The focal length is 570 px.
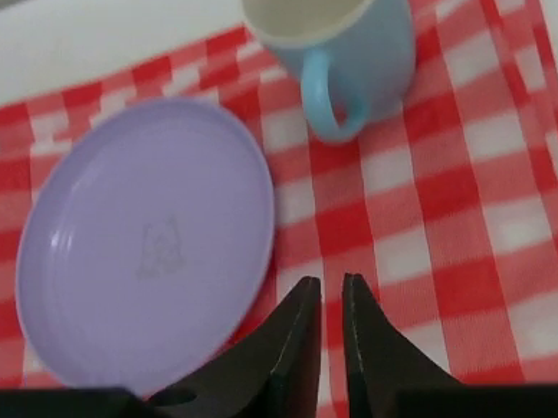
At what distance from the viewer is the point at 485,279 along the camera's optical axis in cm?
27.8

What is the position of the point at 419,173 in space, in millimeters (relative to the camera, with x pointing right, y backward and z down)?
(81, -321, -21)

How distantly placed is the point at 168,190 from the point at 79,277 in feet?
0.28

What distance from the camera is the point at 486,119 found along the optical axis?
1.028 feet

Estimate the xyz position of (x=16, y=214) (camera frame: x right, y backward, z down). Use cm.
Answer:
(-19.3, -44.6, 0.4)

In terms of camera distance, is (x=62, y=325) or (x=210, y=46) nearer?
(x=62, y=325)

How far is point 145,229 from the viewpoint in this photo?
15.75 inches

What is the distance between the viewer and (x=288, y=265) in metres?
0.34

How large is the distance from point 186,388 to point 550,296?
8.83 inches

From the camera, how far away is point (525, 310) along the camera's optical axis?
0.853ft

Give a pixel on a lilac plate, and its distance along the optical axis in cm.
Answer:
(150, 246), 39.5 cm

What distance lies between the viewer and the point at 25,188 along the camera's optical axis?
45.0 centimetres

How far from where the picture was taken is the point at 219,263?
14.35 inches

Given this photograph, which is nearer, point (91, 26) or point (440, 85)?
point (440, 85)

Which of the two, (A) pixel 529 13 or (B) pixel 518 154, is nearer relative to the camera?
(B) pixel 518 154

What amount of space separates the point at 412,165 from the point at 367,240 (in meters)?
0.05

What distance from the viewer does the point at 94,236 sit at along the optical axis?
416mm

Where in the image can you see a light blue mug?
[337, 10]

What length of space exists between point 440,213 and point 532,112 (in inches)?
3.05
